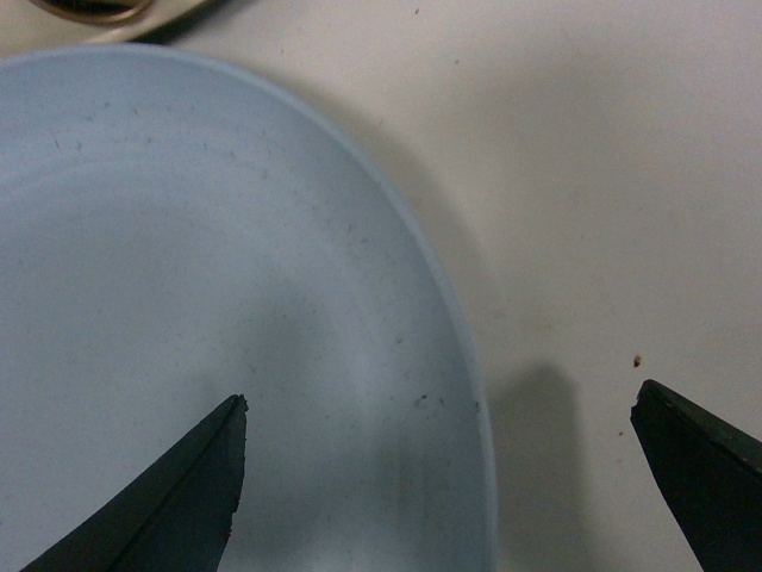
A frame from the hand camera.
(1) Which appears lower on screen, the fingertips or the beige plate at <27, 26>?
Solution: The fingertips are lower in the image.
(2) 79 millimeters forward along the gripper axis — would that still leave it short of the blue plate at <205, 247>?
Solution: no
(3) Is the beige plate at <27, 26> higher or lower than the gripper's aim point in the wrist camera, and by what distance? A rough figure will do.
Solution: Nudge it 68 millimeters up.
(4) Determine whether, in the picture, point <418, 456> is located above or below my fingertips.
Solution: In the picture, point <418, 456> is below the fingertips.
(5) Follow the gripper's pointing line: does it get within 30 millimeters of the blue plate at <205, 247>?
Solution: no
